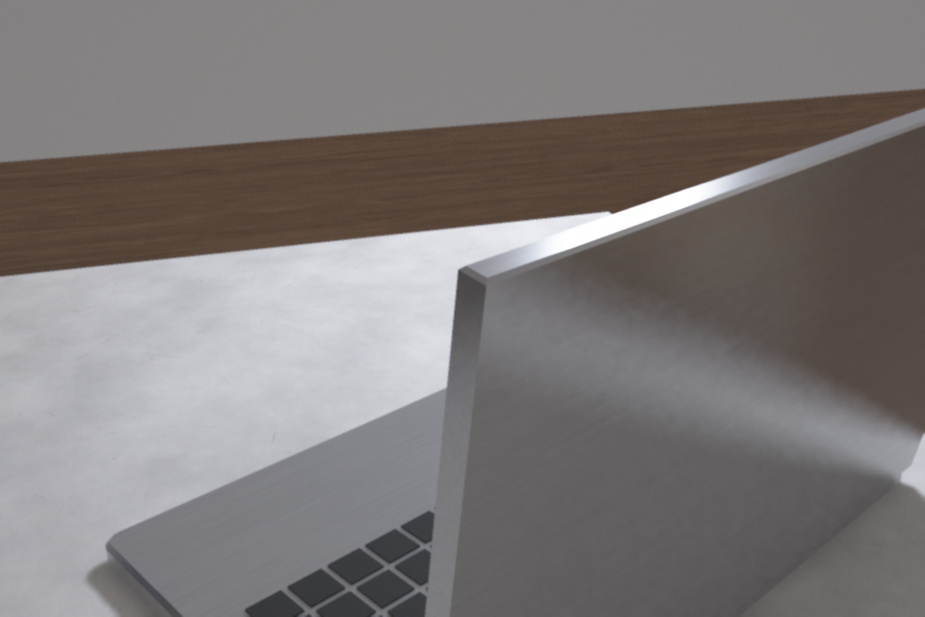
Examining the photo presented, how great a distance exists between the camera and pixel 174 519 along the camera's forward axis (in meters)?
0.430

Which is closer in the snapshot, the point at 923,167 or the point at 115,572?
the point at 923,167

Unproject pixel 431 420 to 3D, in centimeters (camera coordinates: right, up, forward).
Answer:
(-1.6, -5.7, 50.6)

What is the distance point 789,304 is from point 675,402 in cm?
5.3

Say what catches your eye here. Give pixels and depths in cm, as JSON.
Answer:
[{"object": "laptop", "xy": [608, 418], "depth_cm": 24.4}]

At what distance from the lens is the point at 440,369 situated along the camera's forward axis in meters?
0.585

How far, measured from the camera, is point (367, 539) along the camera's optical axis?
41.5 cm

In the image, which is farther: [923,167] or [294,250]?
[294,250]

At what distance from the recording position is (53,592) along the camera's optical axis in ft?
1.330

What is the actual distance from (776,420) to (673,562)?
0.057 meters

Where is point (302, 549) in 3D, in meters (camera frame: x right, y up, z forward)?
(-0.066, -0.099, 0.410)

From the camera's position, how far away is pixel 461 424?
20.7cm

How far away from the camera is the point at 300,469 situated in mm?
465

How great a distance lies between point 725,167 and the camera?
13.610ft

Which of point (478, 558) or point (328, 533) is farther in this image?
point (328, 533)

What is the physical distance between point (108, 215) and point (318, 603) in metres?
3.533

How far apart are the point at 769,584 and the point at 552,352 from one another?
0.756 ft

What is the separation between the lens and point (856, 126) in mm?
4785
